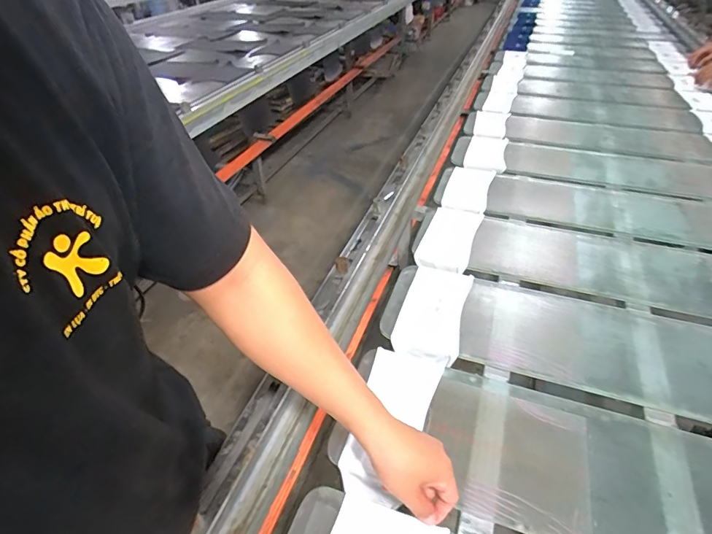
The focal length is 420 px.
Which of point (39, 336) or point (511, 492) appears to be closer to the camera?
point (39, 336)

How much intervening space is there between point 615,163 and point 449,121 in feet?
1.75

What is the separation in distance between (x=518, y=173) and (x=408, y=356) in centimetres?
72.2

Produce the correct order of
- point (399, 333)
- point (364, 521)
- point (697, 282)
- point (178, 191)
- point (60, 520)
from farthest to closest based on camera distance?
point (697, 282), point (399, 333), point (364, 521), point (178, 191), point (60, 520)

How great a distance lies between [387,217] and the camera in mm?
960

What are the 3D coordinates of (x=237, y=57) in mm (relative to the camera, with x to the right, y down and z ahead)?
(-664, -1174, 2347)

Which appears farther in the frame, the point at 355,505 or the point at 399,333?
the point at 399,333

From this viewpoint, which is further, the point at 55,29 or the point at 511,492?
the point at 511,492

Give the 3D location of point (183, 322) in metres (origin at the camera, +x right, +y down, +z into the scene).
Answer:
(-0.233, 0.075, 0.565)

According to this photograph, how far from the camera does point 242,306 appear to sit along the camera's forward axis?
0.39 m

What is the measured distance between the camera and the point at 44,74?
0.646 feet

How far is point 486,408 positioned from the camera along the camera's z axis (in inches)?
23.82

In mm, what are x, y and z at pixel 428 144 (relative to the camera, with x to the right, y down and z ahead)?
(225, -379, 1298)

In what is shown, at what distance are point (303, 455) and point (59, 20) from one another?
81.5 cm

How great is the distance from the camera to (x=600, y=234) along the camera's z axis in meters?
0.93

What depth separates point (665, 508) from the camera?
0.51 meters

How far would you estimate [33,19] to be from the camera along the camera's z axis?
0.19 meters

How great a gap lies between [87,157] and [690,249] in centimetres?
112.2

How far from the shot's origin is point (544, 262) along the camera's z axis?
0.85m

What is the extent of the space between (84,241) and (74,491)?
0.480 feet

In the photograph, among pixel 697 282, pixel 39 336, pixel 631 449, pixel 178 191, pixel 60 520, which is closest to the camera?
pixel 39 336

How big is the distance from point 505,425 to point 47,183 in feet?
1.94

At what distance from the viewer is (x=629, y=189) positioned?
113.0 cm
